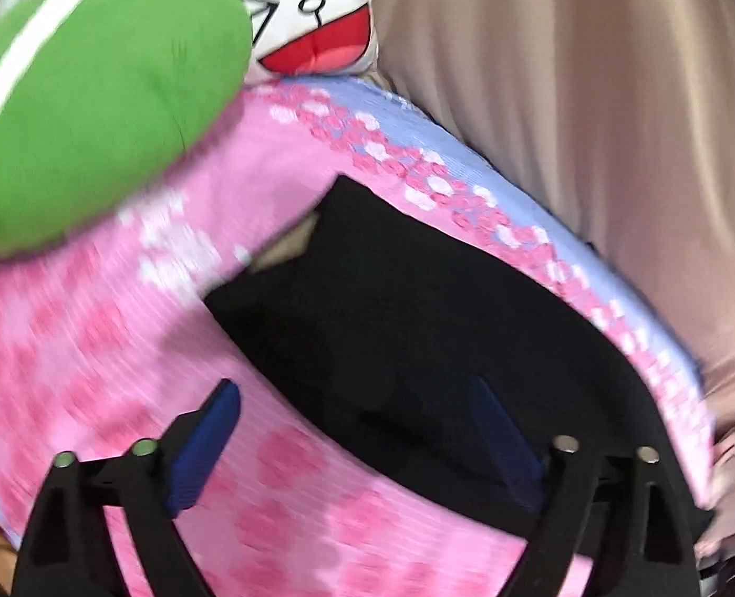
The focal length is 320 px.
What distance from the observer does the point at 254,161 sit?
276 millimetres

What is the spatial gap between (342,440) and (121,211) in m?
0.24

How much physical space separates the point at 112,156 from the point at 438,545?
1.092 feet

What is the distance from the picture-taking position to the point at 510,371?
0.793 ft

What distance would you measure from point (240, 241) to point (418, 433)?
0.605 feet

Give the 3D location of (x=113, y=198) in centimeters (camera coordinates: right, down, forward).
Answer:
(-17.9, -7.0, 16.7)

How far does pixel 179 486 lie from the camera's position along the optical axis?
6.1 cm

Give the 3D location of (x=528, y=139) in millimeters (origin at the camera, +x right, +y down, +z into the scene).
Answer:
(234, -225, 382)

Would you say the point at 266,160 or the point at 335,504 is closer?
the point at 335,504

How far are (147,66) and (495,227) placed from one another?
394 mm

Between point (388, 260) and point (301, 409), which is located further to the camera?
point (388, 260)

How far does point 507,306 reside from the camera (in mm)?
270

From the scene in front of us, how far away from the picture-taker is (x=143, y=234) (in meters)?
0.19

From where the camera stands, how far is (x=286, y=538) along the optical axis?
0.453 feet

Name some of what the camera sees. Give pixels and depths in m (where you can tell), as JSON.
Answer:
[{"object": "white cartoon-face pillow", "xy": [314, 16], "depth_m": 0.288}, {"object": "pink rose-patterned bed sheet", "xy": [93, 347], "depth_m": 0.143}, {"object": "green plush cushion", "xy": [93, 95]}]

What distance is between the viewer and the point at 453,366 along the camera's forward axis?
22.4cm

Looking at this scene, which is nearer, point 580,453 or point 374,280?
point 580,453

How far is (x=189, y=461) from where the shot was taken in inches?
2.73
